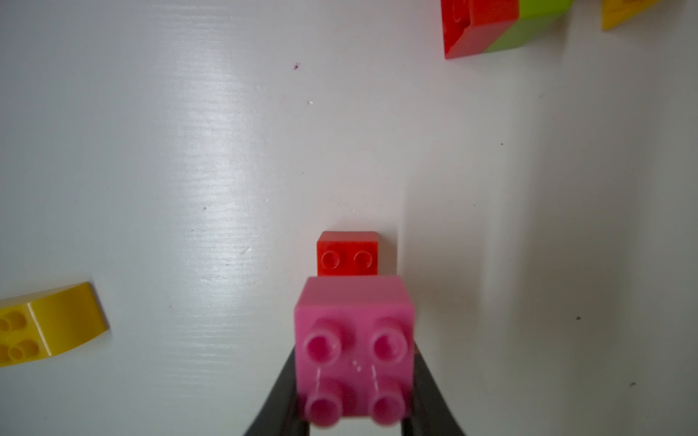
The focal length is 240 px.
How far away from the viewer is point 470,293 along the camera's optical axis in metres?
0.14

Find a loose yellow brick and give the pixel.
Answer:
(49,324)

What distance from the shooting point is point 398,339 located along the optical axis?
0.204ft

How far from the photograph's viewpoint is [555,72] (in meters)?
0.12

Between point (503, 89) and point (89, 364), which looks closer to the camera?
point (503, 89)

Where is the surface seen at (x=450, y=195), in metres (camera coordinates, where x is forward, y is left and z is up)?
(0.135, -0.055, 0.010)

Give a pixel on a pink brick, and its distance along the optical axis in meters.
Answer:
(354, 321), 0.065 meters

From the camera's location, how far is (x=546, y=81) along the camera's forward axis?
0.12 m

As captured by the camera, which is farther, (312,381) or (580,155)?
(580,155)

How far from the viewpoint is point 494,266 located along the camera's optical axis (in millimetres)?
143

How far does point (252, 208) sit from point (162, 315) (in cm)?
8.6

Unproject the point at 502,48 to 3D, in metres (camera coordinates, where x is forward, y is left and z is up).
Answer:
(0.121, -0.075, 0.077)

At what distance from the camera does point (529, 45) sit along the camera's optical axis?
4.81 inches

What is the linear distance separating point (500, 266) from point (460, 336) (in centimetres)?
4.7

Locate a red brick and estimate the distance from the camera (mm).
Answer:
(348, 253), 120 mm

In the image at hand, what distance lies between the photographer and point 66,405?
16.0 cm

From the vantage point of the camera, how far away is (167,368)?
15.5cm

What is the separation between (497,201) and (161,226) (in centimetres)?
18.9

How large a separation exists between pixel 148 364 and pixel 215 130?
0.14 m

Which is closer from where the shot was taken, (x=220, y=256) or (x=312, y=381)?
(x=312, y=381)
